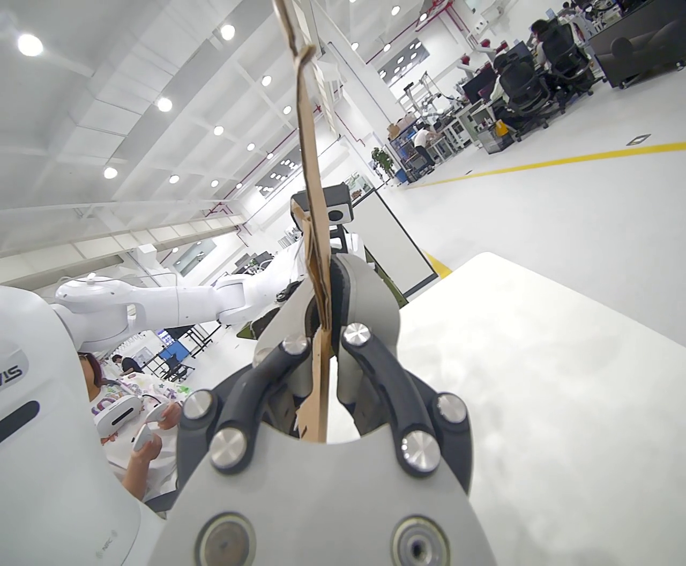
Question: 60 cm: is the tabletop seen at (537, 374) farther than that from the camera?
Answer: no

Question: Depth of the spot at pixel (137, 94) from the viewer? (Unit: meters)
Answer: 3.845 m

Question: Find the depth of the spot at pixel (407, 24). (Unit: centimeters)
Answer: 566.3 cm

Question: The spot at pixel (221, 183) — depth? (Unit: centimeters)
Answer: 698.4 cm

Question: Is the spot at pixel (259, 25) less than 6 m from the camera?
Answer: yes

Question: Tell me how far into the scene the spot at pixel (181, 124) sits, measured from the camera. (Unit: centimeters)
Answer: 481.4 cm

